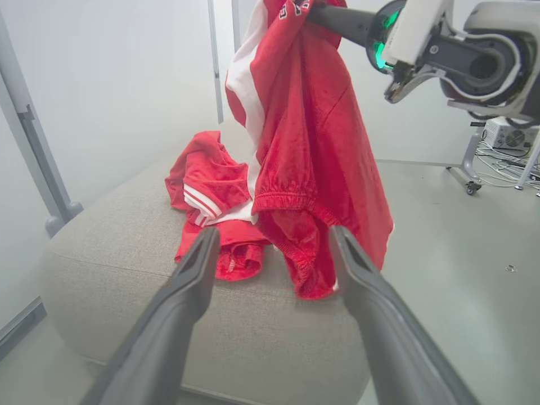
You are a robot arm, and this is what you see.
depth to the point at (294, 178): 24.3cm
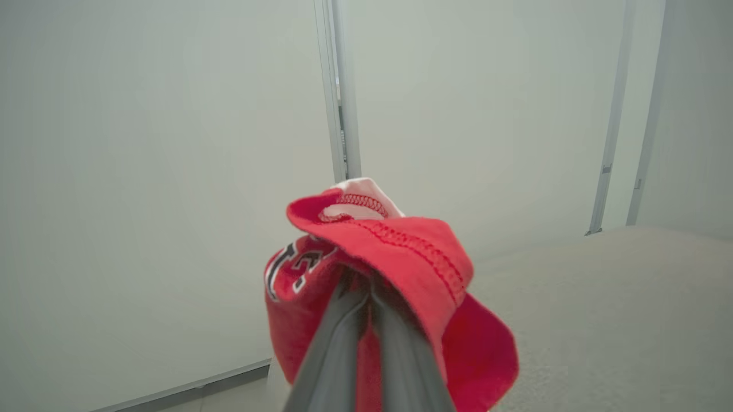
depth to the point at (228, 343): 76.2cm
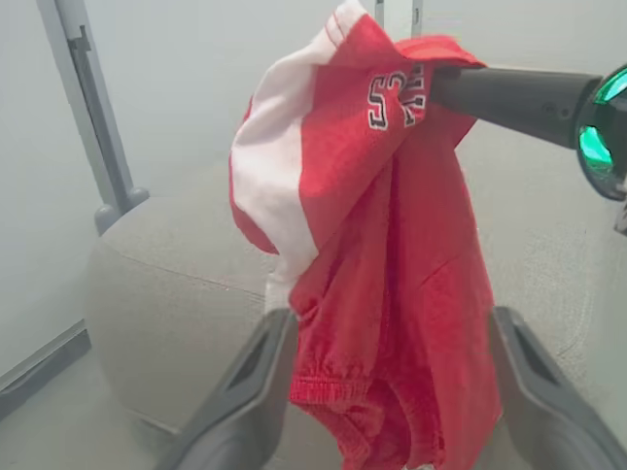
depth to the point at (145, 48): 88.2cm
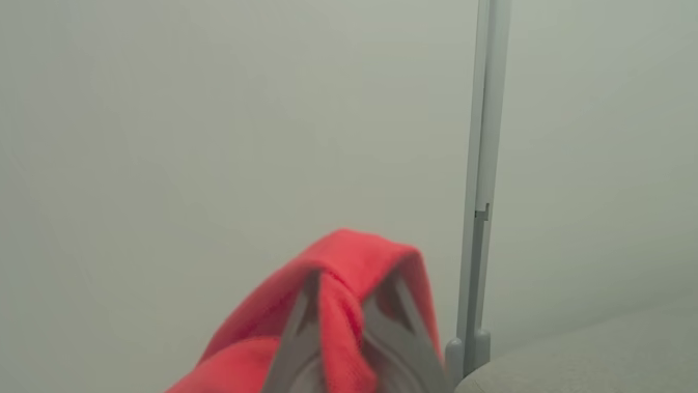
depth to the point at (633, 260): 117.9cm
